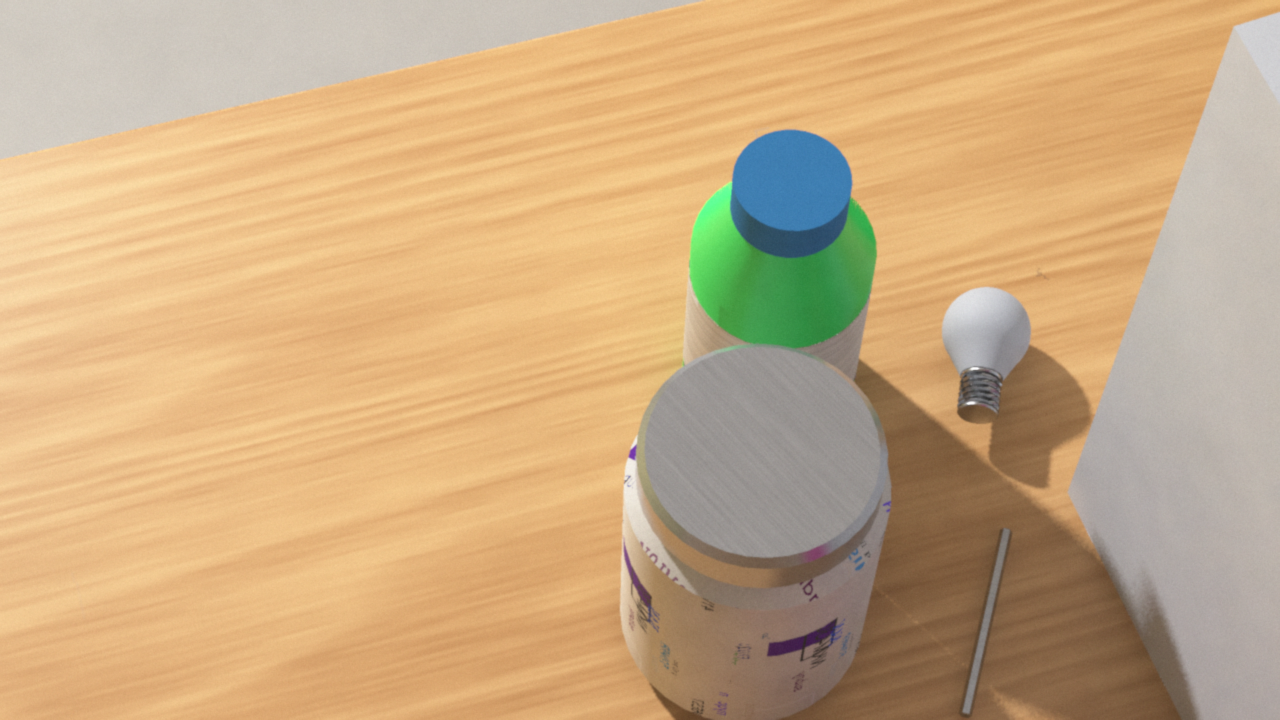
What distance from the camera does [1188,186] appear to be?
2.001ft

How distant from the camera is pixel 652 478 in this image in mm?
643

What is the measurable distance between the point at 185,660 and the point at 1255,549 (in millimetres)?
283

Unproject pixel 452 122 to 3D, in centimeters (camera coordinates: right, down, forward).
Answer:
(-5.6, -7.1, 81.1)

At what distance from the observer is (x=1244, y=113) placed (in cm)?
57.0

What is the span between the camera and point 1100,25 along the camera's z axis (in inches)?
32.79

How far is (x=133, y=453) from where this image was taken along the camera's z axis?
75.6cm

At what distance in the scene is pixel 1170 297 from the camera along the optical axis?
0.640 m

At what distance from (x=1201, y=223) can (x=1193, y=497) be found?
86 millimetres

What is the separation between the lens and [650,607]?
0.679 metres

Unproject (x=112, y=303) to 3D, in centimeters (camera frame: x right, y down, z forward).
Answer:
(-15.2, -1.6, 77.9)

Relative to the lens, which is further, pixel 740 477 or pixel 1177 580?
pixel 1177 580

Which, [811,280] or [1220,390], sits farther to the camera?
[811,280]

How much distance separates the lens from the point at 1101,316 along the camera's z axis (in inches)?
30.83

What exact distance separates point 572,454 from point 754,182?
0.118m

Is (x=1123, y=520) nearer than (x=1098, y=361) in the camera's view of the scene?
Yes

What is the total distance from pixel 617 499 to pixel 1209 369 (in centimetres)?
18.8
